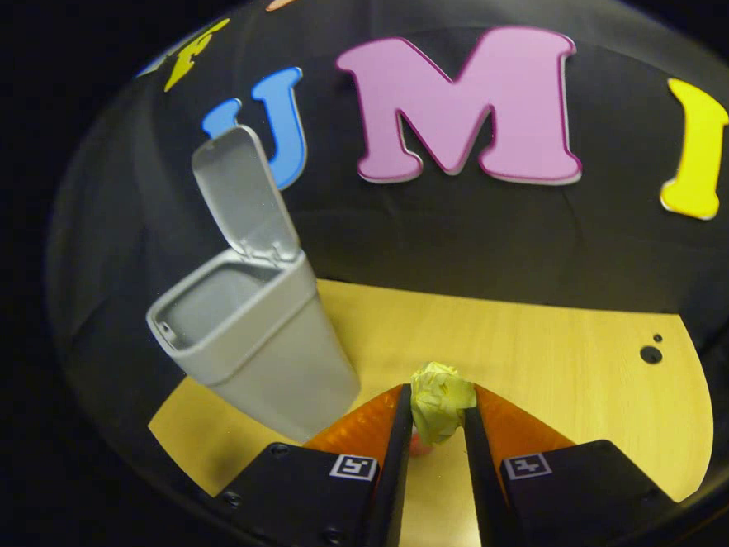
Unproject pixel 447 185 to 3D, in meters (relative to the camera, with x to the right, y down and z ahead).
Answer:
(0.126, -0.160, 0.381)

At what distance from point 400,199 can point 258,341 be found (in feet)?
1.118

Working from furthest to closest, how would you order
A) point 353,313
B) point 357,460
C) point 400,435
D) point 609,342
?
point 353,313
point 609,342
point 400,435
point 357,460

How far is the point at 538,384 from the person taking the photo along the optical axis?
0.325 m

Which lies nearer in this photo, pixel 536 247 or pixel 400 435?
pixel 400 435

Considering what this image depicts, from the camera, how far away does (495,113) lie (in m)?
0.262

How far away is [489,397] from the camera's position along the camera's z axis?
0.108m

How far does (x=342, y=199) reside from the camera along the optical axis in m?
0.497

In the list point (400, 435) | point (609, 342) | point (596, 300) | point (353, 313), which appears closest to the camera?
point (400, 435)

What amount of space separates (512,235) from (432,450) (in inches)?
16.37

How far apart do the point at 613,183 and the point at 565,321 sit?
1.096ft

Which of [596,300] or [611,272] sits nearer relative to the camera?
[611,272]

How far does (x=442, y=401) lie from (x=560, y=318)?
485mm

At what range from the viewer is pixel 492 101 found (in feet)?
0.824

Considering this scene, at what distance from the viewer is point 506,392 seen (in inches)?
13.25

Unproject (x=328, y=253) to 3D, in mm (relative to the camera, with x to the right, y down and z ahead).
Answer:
(-89, -56, 647)

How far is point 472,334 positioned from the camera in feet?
1.544

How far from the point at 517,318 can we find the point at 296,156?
58.1 centimetres

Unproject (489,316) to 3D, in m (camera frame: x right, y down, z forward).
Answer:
(0.259, 0.102, 0.500)

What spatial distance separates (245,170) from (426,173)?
26.8 cm

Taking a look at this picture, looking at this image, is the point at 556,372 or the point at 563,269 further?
the point at 563,269

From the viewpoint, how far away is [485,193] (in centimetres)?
36.0

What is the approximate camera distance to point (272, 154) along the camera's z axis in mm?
472
